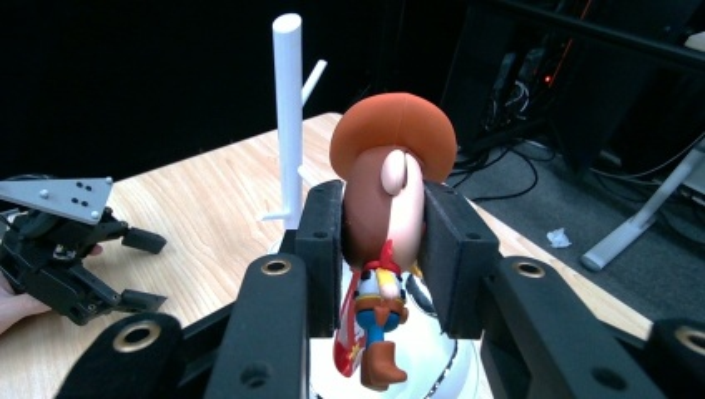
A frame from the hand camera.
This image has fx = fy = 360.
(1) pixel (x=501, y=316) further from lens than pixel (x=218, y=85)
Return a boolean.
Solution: False
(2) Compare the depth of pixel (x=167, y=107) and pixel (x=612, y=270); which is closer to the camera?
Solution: Looks like pixel (x=167, y=107).
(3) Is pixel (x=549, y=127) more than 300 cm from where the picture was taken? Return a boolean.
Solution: False
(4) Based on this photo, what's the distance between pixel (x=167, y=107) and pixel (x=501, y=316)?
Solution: My estimate is 101.2 cm.
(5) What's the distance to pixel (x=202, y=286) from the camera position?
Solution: Roughly 38.6 cm.
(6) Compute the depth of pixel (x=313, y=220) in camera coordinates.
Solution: The camera is 8.5 cm from pixel (x=313, y=220).
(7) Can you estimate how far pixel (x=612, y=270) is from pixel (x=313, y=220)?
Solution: I get 150.2 cm.
